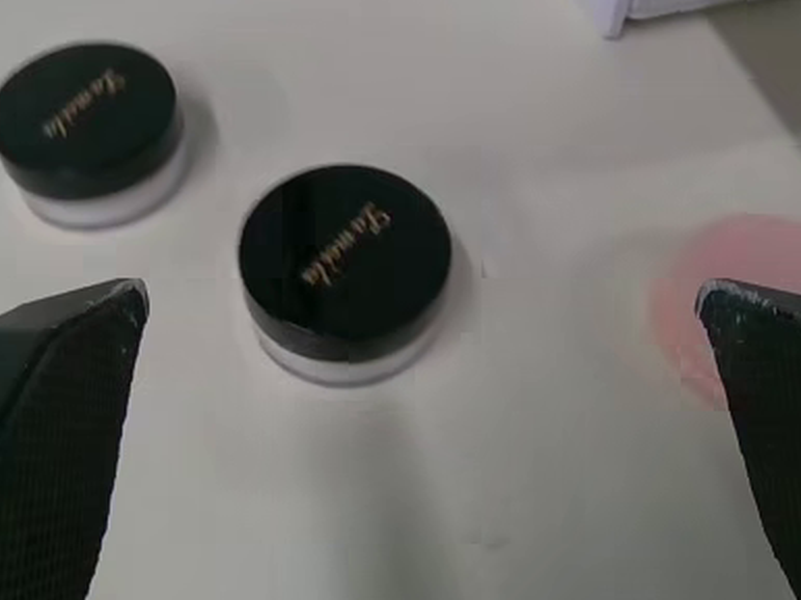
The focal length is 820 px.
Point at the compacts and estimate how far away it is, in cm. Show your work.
Position in the image: (345, 264)
Endpoints: (239, 263), (451, 263)
Size in pixels = 451 - 239 = 212 px
Actual size: about 5.4 cm
Distance from the camera = focal length * actual size / size in pixels = 820 * 5.4 / 212 = 20.9 cm
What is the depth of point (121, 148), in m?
0.233
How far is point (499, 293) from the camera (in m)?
0.229
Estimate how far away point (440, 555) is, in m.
0.186
